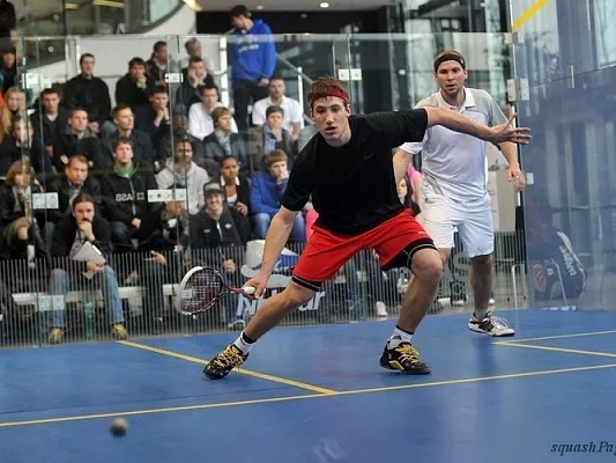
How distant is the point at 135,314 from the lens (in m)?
13.8

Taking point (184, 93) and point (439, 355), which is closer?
point (439, 355)

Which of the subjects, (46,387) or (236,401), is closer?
(236,401)

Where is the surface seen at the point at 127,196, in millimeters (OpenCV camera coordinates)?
(-1408, -275, 14360)

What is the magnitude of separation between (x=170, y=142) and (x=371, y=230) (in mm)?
5897

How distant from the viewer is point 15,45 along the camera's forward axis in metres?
14.0

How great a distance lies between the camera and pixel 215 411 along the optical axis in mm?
7090

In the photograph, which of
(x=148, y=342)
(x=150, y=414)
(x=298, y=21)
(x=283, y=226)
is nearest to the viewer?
(x=150, y=414)

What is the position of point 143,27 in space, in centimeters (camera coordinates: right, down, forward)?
(-180, -223, 2015)

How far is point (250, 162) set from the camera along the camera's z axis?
14540 millimetres

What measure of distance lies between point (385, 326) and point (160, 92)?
9.06 ft

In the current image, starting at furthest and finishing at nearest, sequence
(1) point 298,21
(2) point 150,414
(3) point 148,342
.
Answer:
(1) point 298,21 → (3) point 148,342 → (2) point 150,414

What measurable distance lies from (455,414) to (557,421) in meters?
0.47

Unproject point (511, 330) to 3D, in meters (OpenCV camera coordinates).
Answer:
(1.21, 0.59, 10.95)

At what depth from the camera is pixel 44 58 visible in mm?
14132

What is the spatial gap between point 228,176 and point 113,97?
3.61 ft

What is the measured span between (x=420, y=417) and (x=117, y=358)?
15.6 ft

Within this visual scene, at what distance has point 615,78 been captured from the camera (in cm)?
1304

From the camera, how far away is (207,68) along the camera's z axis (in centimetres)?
1453

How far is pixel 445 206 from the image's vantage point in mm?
10696

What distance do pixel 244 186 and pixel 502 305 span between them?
7.47 feet

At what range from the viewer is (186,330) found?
45.5ft

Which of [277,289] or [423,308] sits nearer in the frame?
[423,308]
